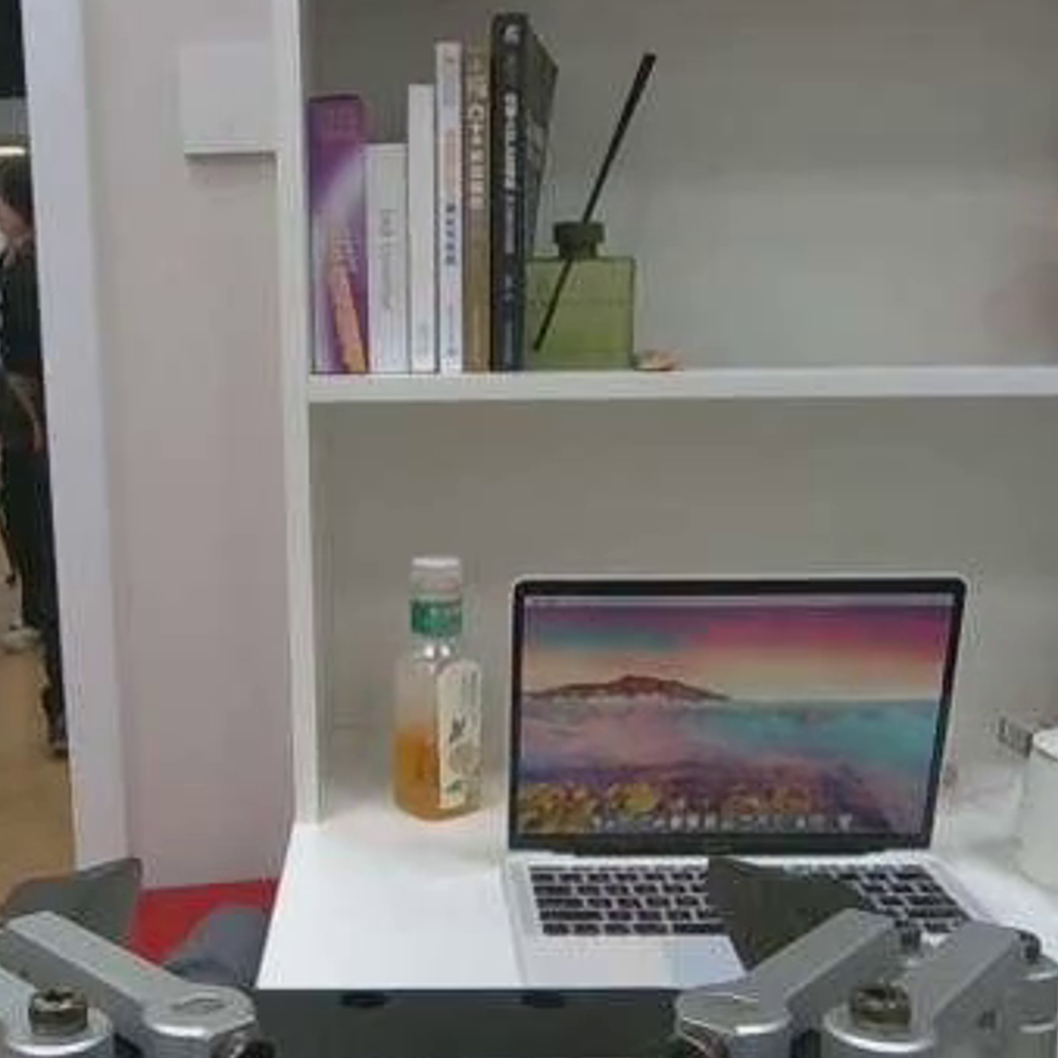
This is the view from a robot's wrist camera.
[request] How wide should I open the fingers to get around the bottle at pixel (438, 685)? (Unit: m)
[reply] 0.065 meters
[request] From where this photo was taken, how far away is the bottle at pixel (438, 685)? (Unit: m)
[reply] 0.936 meters
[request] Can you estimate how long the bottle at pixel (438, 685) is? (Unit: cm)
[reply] 20.5 centimeters
